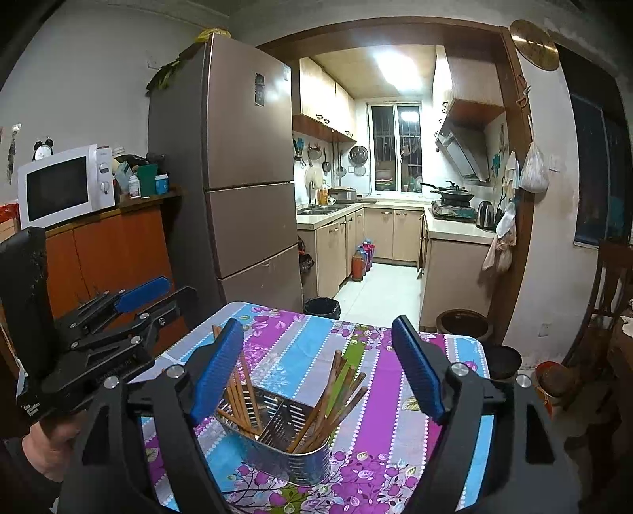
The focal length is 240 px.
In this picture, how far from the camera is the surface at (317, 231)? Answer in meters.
1.790 meters
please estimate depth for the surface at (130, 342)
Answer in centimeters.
10.0 centimeters
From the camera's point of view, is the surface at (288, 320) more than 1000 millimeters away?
nope
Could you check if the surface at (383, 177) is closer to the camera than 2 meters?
nope
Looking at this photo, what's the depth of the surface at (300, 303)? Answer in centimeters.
148.8 centimeters
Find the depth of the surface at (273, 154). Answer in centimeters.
106.2 centimeters
